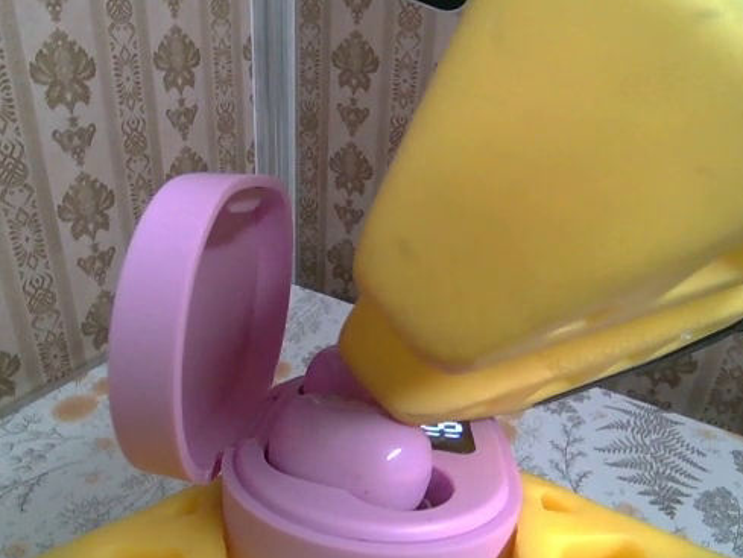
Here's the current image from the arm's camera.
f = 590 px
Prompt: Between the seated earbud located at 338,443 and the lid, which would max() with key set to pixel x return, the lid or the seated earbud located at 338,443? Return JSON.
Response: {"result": "the seated earbud"}

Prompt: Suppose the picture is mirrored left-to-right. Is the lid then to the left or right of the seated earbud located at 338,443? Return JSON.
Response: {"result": "right"}

